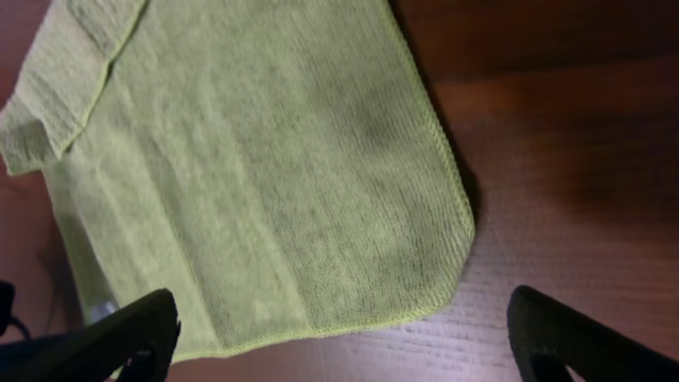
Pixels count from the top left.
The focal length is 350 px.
The photo places the green cloth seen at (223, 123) at a depth of 18 cm.
Aiming the tool tip at the green cloth without moving forward requires 6 cm to the left and 3 cm up.
